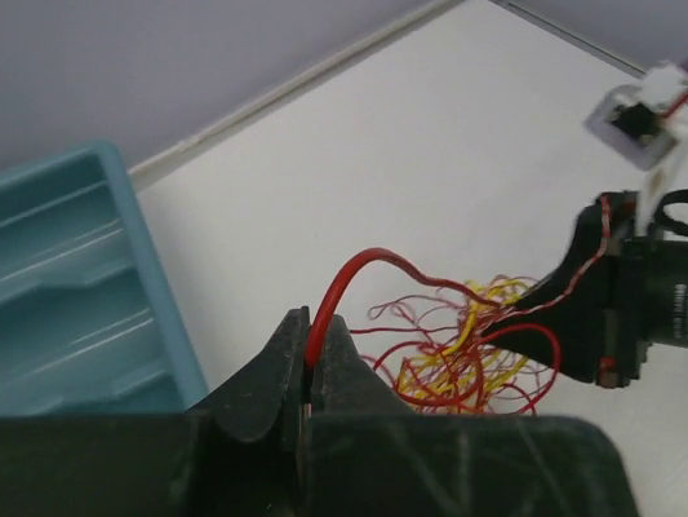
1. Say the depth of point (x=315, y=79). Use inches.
27.4 in
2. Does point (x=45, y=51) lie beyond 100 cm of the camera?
No
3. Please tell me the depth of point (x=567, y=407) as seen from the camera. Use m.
0.430 m
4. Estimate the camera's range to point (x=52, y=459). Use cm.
3.2 cm
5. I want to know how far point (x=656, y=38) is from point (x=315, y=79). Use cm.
45.8 cm
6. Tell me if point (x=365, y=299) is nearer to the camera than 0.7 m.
Yes
